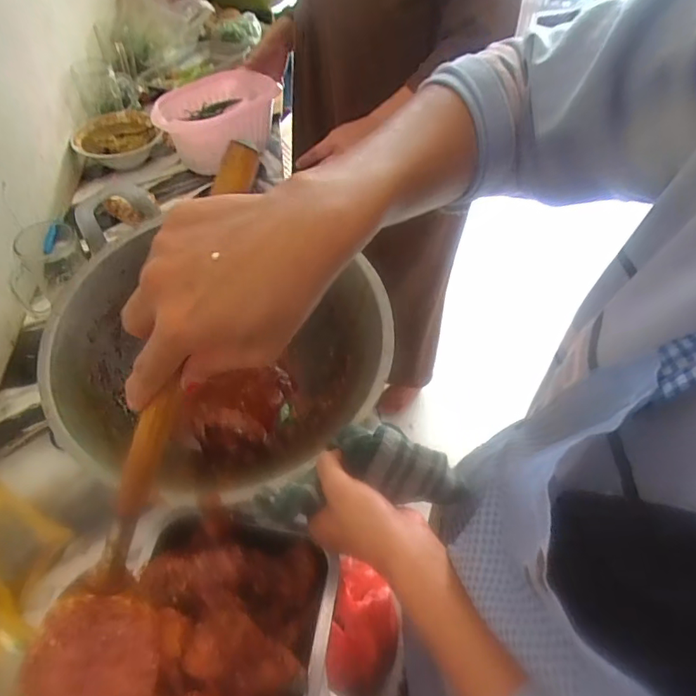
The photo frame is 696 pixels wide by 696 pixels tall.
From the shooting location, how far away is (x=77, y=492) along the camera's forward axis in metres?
0.522

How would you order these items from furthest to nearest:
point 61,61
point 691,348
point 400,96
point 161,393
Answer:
point 61,61 → point 400,96 → point 161,393 → point 691,348

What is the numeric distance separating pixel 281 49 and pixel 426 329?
27.48 inches

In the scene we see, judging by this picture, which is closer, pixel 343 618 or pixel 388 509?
pixel 388 509

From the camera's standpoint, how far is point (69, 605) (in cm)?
30.7

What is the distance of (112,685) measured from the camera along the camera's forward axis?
298 millimetres

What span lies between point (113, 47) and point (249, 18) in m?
0.357

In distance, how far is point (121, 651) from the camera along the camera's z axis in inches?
12.17

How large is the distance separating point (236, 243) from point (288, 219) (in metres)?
0.028

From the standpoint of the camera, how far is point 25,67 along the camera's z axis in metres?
0.772

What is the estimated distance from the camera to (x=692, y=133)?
24.9 centimetres

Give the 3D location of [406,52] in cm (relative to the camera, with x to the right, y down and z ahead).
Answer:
(6.5, -33.7, 58.7)

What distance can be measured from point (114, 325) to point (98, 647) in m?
0.374

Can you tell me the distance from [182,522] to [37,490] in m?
0.181

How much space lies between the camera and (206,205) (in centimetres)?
25.3

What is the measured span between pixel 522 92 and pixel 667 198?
0.112 m

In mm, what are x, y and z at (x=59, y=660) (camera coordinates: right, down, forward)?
(-176, 190, 292)

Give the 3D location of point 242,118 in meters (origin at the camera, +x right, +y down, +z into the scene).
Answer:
(-0.182, -0.393, 0.860)

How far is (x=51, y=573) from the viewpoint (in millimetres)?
470

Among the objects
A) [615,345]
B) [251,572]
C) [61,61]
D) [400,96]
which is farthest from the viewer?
[61,61]

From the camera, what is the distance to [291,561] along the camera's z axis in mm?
445

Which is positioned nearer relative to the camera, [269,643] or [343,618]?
[269,643]

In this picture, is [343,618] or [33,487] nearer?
[33,487]
